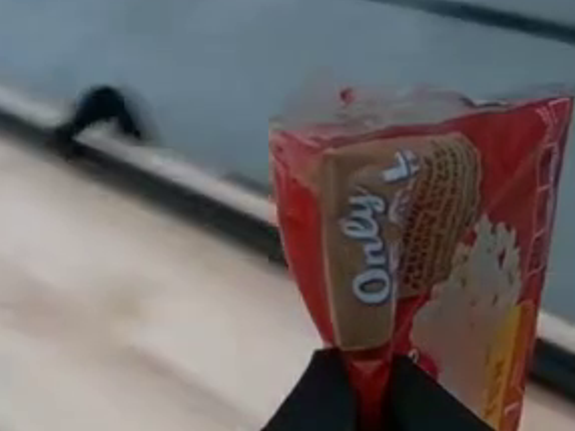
Looking at the surface at x=277, y=33 and the red snack packet seen at x=431, y=229, the camera sits closer to the red snack packet seen at x=431, y=229.
The camera's distance to the surface at x=245, y=11 comes out to 7.3 ft.
In the real scene, the red snack packet seen at x=431, y=229 and the surface at x=567, y=275 are separated by 4.4 ft, point to point.
The estimated distance from the surface at x=277, y=33 to the surface at x=9, y=413 is 6.1 ft.
From the lens, the surface at x=373, y=413 is about 0.3 ft away.
Measured from the camera, the surface at x=293, y=51 is 6.7 ft away.
